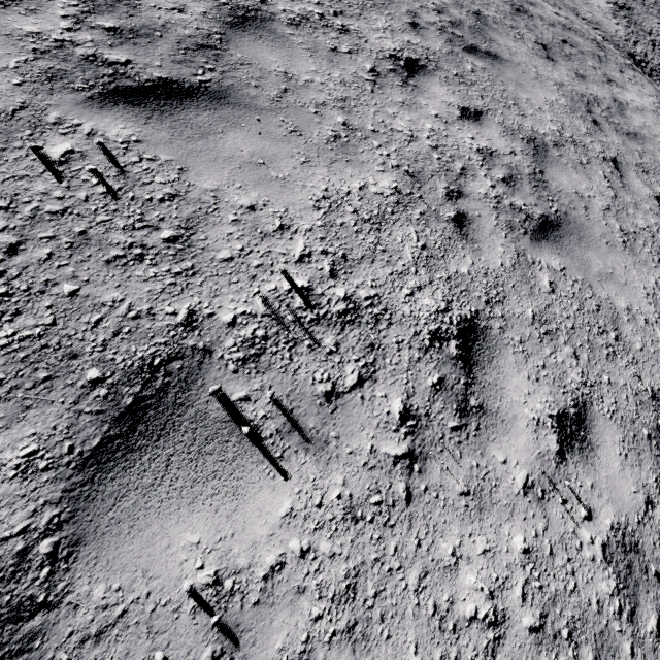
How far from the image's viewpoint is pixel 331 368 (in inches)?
81.7

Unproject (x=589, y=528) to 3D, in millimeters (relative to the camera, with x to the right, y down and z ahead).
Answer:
(1724, 1319, 2193)

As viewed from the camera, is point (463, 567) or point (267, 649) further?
point (463, 567)

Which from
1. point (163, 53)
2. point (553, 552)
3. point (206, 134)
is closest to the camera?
point (553, 552)

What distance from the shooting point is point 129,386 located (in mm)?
1670

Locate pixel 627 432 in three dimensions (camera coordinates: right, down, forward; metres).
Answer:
(2.48, 0.86, 2.75)

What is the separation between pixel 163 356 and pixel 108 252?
73 cm

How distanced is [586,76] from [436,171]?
7937mm

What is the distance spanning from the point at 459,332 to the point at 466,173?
2.16 m

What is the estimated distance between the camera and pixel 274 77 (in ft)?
10.5

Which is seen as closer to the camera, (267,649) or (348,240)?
(267,649)

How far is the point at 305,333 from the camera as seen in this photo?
2127 millimetres

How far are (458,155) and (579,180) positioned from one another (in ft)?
7.66

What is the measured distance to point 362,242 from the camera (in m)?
2.66

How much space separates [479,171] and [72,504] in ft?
14.8

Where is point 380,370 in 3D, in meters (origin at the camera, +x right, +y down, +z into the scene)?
(0.33, 0.27, 2.18)

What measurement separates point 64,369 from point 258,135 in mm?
2288

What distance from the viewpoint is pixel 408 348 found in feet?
7.68

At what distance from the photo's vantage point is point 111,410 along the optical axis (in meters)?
1.60

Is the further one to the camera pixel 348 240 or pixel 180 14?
pixel 180 14

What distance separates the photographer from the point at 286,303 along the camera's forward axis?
6.78ft

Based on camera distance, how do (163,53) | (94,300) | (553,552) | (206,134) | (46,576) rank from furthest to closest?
(163,53) > (206,134) > (553,552) > (94,300) > (46,576)

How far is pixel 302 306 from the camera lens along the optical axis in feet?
7.25
